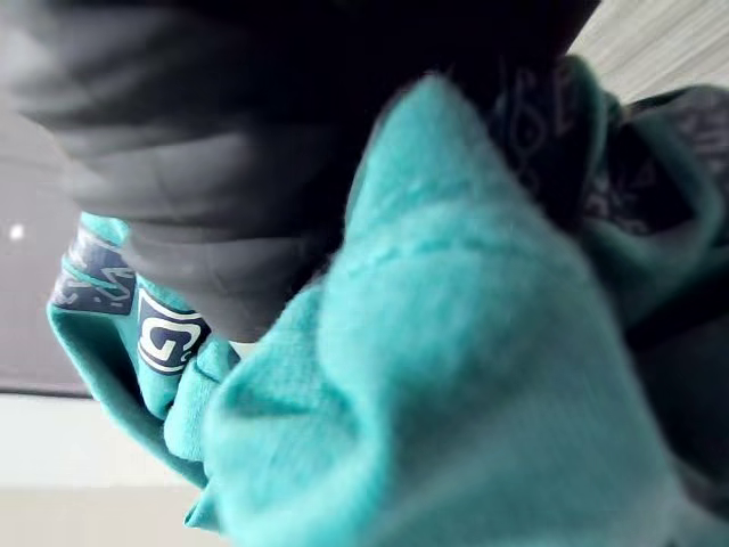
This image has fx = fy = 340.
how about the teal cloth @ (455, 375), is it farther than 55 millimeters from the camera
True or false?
False
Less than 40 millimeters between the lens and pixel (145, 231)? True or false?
False
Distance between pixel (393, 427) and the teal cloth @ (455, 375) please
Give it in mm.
Roughly 9 millimeters
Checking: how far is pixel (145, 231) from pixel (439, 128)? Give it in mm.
Roughly 58 millimeters
